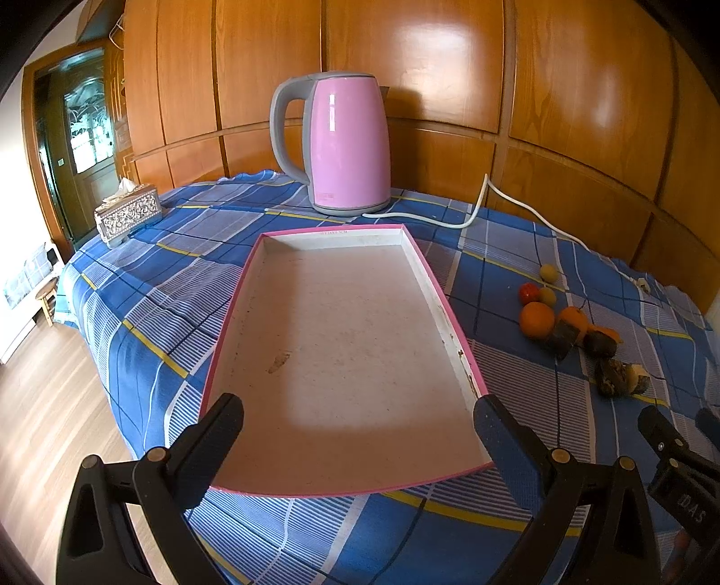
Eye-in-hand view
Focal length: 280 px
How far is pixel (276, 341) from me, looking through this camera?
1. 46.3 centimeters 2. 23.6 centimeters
2.
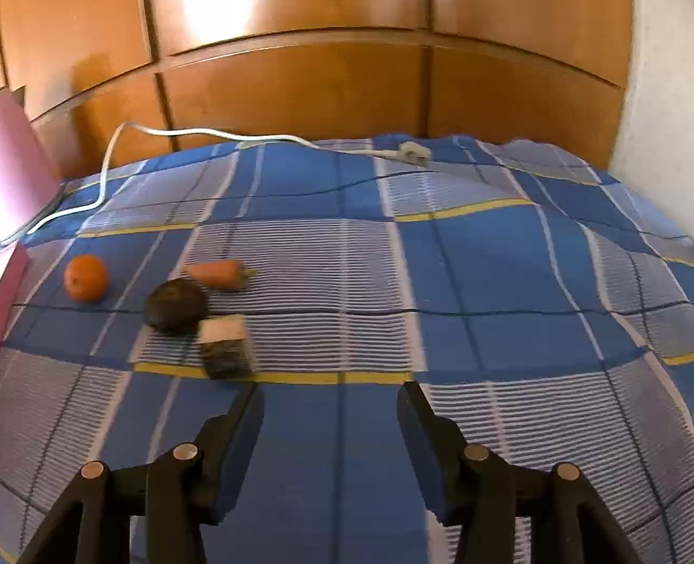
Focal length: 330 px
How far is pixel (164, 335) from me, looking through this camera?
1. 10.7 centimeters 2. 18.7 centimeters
2.
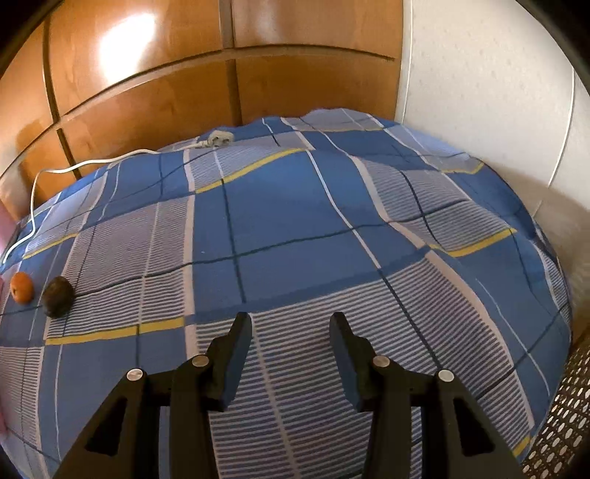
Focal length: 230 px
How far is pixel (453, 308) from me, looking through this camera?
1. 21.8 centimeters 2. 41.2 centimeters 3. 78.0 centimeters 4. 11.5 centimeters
4.
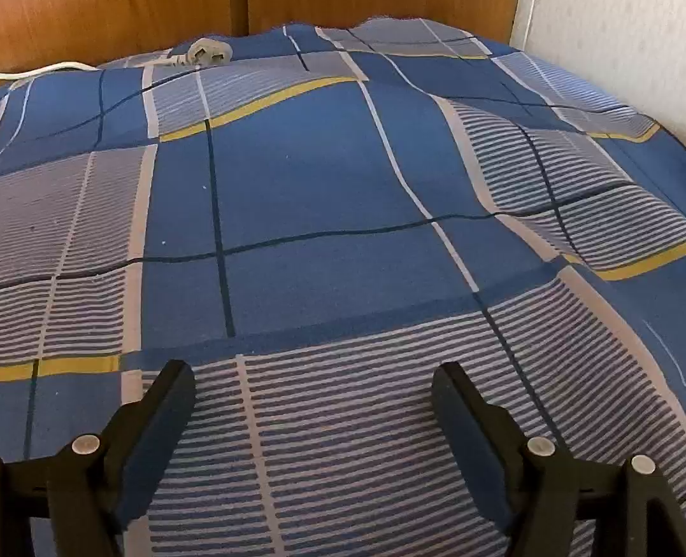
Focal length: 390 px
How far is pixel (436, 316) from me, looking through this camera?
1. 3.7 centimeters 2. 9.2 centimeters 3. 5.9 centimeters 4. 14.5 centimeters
4.
